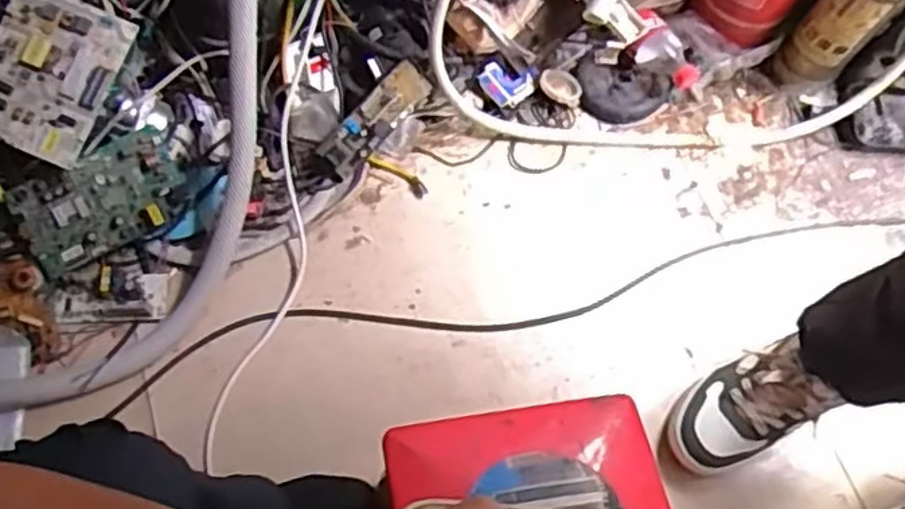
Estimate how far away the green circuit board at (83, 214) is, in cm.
101.9
